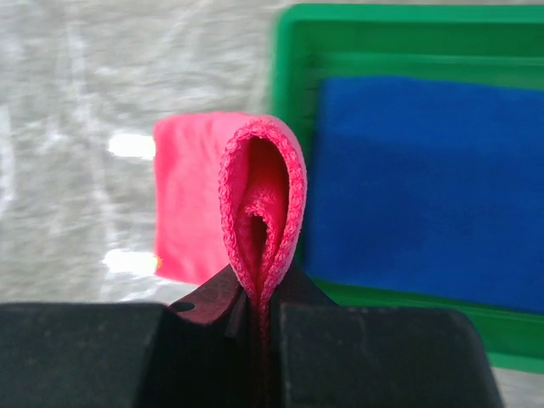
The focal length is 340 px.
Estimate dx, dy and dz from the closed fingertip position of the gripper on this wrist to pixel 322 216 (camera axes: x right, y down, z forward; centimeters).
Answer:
(4.4, -0.6, 14.3)

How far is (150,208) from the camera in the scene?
33.6cm

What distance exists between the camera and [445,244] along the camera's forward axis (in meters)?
0.280

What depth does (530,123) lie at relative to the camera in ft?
0.850

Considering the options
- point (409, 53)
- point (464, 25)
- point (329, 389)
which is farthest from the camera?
point (409, 53)

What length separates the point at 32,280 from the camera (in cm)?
37.0

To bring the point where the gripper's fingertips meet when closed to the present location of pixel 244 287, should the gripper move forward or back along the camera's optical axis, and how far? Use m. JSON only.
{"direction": "back", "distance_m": 0.060}

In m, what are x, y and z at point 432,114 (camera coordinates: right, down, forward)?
(0.125, -0.072, 0.271)

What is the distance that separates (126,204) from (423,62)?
0.307m

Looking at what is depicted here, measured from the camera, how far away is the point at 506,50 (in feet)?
0.825

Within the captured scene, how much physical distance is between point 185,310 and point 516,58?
31.3 cm

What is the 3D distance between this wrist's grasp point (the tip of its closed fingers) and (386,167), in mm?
170

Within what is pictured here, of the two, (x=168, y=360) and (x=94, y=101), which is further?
(x=94, y=101)

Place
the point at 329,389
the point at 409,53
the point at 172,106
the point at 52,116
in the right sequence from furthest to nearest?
the point at 52,116, the point at 172,106, the point at 409,53, the point at 329,389

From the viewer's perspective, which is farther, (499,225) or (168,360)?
(499,225)

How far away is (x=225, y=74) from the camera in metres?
0.308

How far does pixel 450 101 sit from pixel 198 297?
0.267 meters

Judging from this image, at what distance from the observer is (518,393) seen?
298mm

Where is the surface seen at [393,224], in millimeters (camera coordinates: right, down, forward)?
(98, 19, 285)

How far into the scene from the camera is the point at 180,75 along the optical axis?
31.5 cm

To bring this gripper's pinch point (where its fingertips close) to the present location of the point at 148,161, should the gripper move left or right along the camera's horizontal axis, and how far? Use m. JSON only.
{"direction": "left", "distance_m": 0.124}

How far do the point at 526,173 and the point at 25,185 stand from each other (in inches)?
18.92

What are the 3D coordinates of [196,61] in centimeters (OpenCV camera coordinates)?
(-7.6, -13.1, 31.1)

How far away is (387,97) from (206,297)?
0.814ft

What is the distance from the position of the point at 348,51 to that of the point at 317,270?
0.621ft

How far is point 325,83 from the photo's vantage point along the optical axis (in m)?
0.282

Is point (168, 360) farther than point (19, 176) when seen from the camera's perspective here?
No
